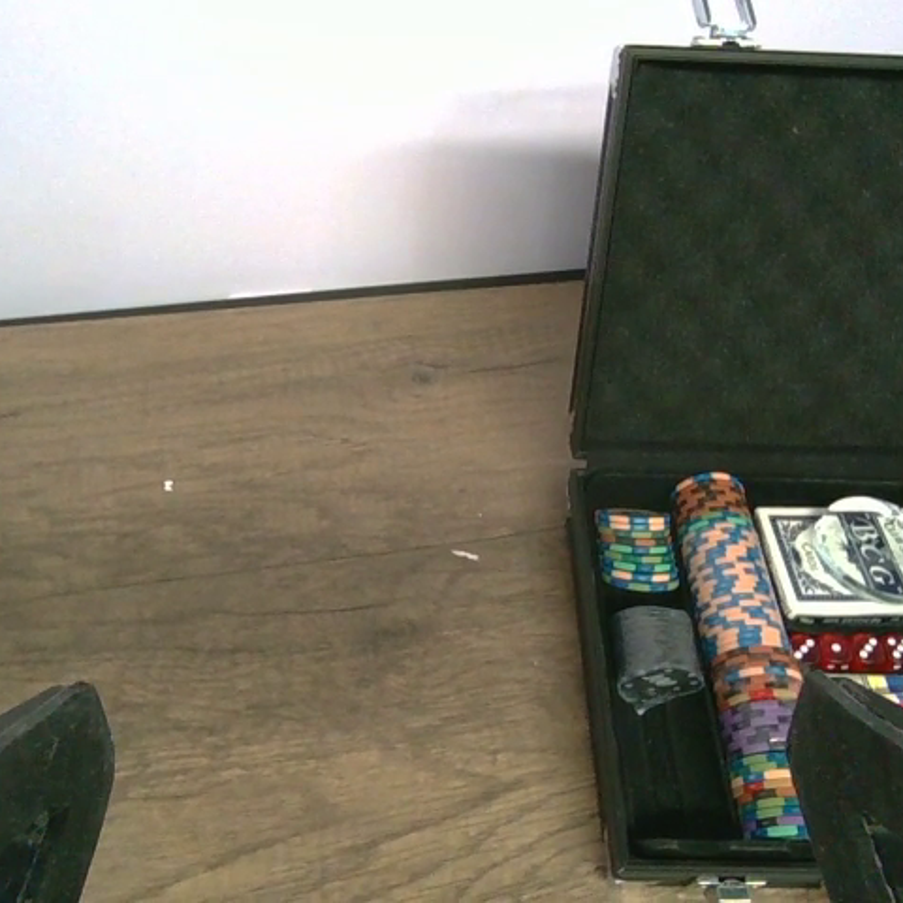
Quick one: depth of the chips @ (740, 621)? Report lengths in cm. Digits only.

34.1

What's the left-right separation from the fingertips to the chips @ (740, 621)? Report lengths in cm. Digits only. Use signs: + is right.

13.6

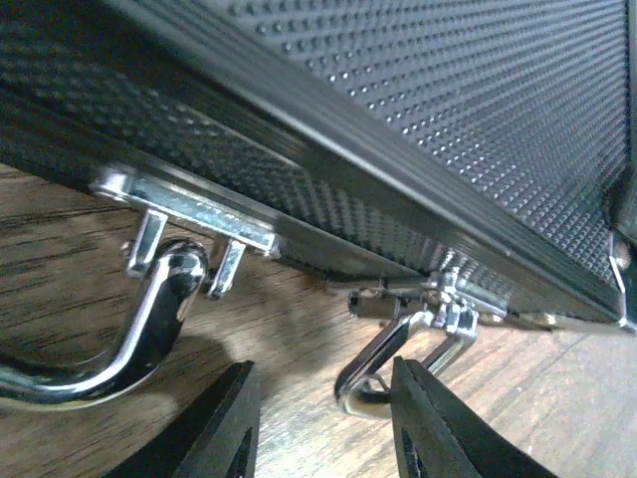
Quick one: depth of the handle @ (150, 319)? Report lengths in cm. Digits only.

6.5

What's the left-right separation from the fingertips to the handle @ (150, 319)? Report lengths in cm. Digits only. Count right as positive.

-2.9

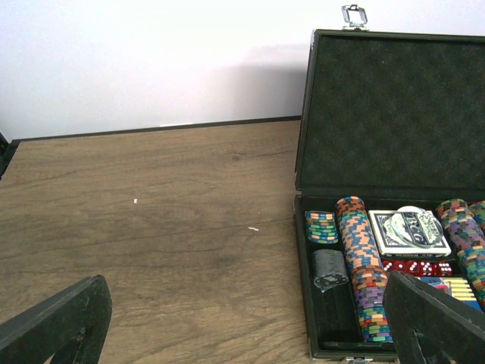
Quick one: depth of the card deck @ (409, 231)? Report lengths in cm. Digits only.

38.4

What's the left-right separation from the fingertips to the case @ (394, 113)? Report lengths in cm. Digits only. Use signs: + is right.

18.8

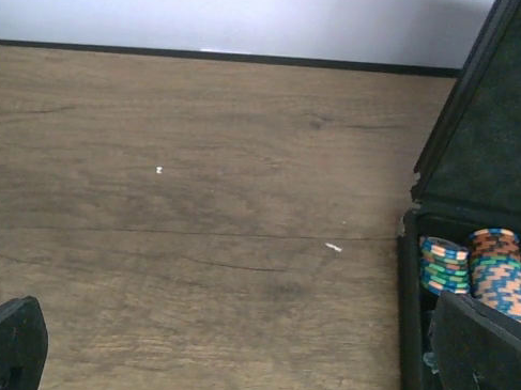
Quick one: depth of the case @ (489, 208)? Report lengths in cm. Digits only.

36.6

What's the left-right separation from the fingertips to the case @ (489, 208)? Report lengths in cm. Digits only. Positive means right.

22.2

